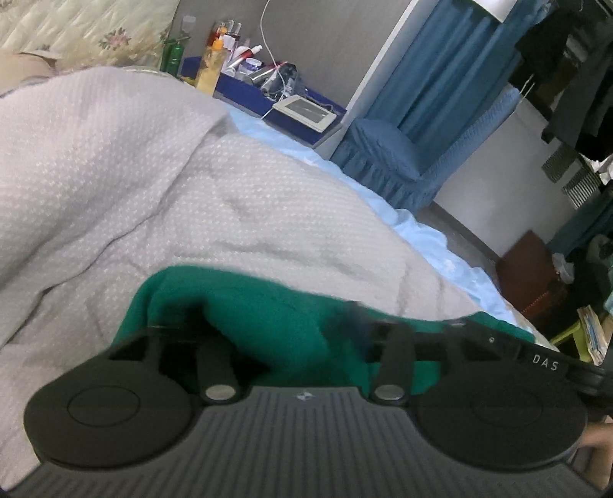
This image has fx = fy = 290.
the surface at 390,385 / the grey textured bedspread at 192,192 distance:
0.182 m
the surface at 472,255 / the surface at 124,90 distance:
2.107 m
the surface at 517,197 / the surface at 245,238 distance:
2.087 m
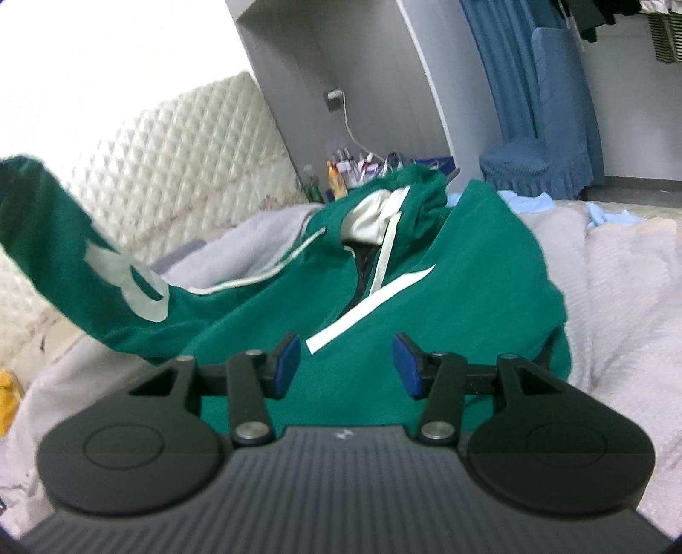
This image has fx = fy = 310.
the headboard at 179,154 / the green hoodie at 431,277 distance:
0.816 m
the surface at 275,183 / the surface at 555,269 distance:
0.937 m
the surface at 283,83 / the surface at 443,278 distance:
1.104 m
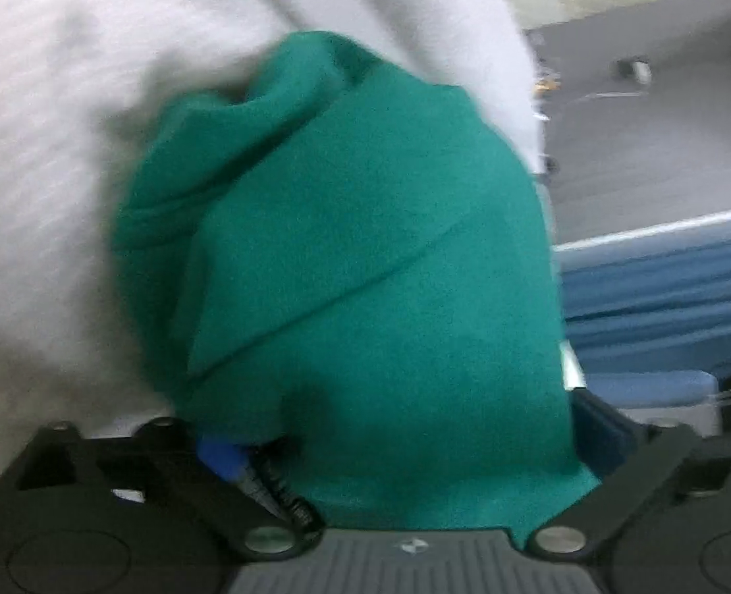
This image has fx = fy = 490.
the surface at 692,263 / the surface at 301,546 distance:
2.204 m
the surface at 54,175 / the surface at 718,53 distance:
1.510 m
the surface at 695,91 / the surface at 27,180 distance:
1.497 m
